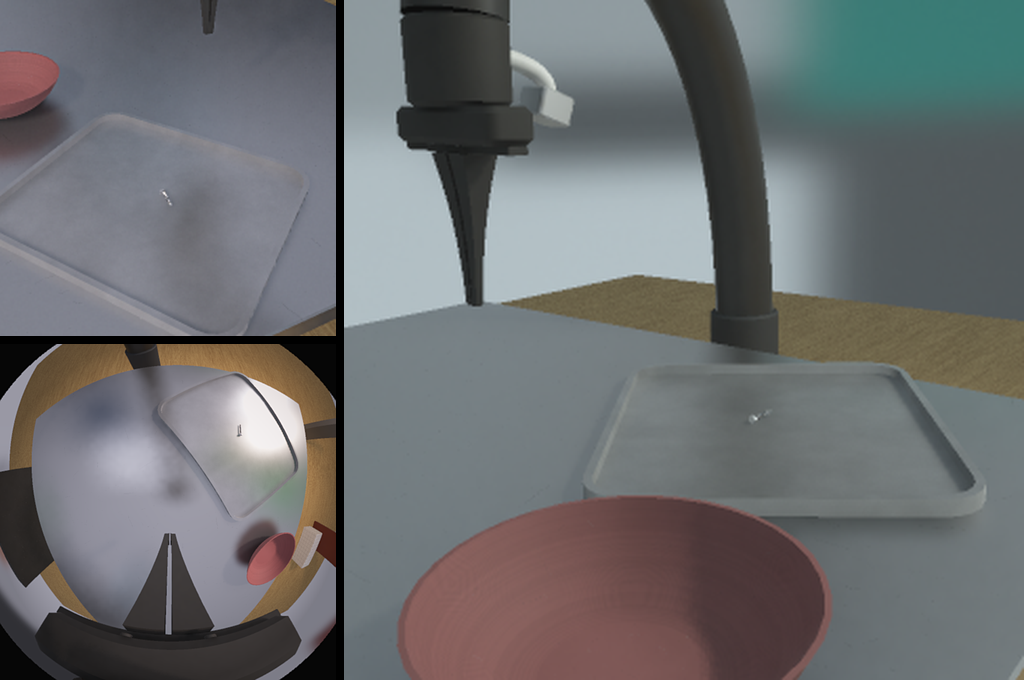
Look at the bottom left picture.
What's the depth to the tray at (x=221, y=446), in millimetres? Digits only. 213
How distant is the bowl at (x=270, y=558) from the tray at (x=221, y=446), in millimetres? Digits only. 365
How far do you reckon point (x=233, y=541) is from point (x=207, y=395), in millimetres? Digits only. 348
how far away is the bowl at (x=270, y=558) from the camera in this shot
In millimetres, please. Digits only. 286
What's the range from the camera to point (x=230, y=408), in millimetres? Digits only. 182
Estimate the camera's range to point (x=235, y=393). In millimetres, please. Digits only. 165
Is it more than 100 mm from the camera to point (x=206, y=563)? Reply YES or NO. YES
